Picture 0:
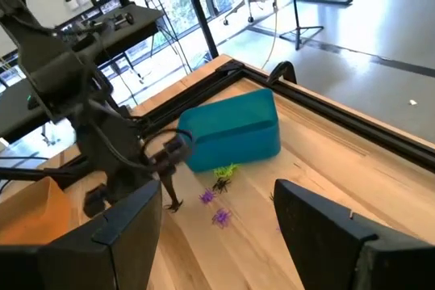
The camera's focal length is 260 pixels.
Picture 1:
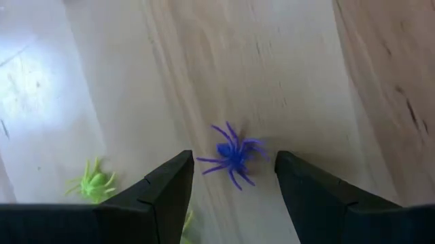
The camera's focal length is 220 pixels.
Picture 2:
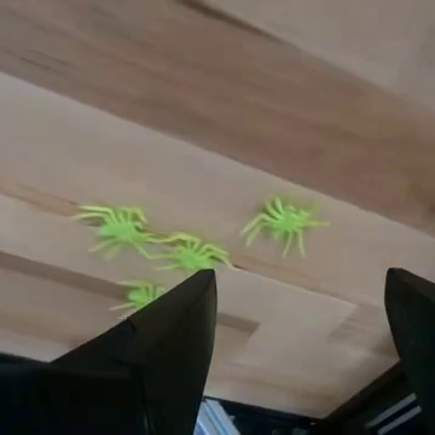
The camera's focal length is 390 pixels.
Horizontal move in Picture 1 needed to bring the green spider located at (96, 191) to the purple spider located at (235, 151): right.
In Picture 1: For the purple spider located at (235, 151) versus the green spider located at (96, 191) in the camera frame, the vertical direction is up.
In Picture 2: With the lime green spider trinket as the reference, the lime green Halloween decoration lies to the right in the picture.
